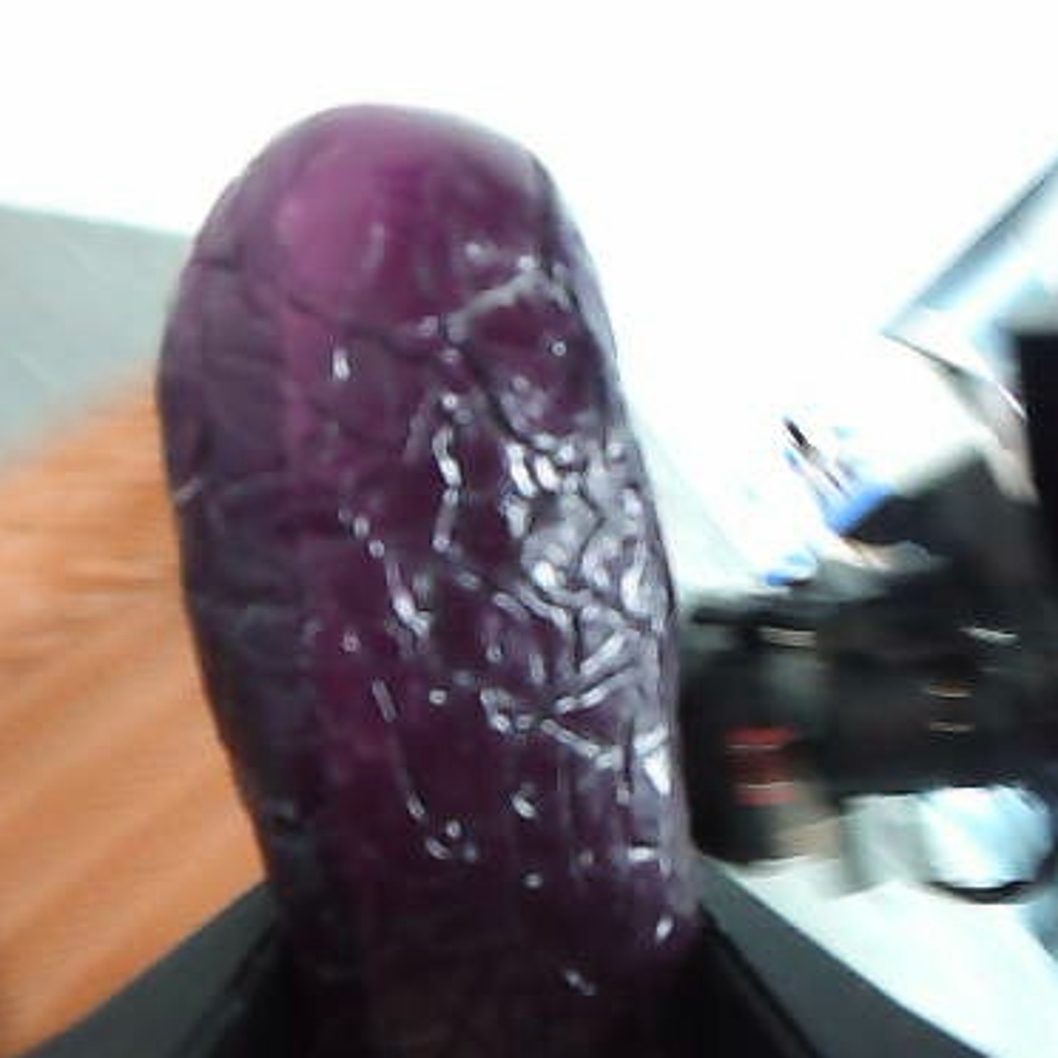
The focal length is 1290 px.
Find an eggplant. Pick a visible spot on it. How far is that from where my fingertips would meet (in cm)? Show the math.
Where the fingertips would meet: at (496, 894), depth: about 13.3 cm
Eggplant: at (428, 581), depth: about 9.1 cm
Ahead = object depth - fingertip depth = 9.1 - 13.3 = -4.2 cm
Right of the fingertips: about -0.5 cm
Down from the fingertips: about -3.1 cm
Total distance = sqrt(ahead^2 + right^2 + down^2) = sqrt((-4.2)^2 + (-0.5)^2 + (-3.1)^2) = 5.2 cm
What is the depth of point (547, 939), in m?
0.10
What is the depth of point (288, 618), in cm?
9.1
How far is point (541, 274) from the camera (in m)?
0.09
